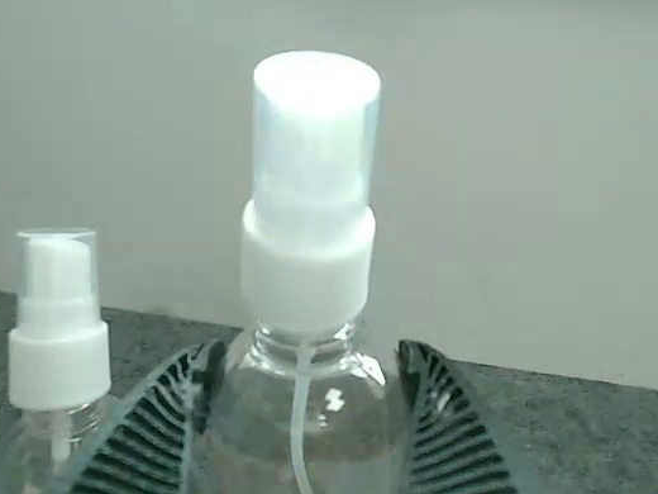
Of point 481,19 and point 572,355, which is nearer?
point 481,19

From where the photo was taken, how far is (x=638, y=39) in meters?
0.258

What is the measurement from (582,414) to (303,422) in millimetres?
254

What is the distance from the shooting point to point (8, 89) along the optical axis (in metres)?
0.334

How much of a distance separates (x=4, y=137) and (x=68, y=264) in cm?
25.8

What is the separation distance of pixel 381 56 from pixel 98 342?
20.4cm

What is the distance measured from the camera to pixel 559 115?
0.279m

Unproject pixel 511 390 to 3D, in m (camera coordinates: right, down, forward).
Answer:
(0.103, 0.081, 0.322)

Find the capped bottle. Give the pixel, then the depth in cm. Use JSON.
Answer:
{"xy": [296, 443], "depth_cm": 10.3}

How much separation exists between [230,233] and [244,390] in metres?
0.243

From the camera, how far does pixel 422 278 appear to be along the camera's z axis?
12.98 inches

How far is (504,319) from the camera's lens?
330 mm

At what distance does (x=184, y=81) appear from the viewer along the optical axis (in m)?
0.311

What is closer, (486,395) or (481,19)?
(481,19)

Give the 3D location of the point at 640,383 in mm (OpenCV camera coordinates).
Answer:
(179, 78, 329)

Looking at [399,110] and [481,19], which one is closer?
[481,19]

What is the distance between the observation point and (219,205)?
0.338 m

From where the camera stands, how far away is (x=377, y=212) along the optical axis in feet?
1.047
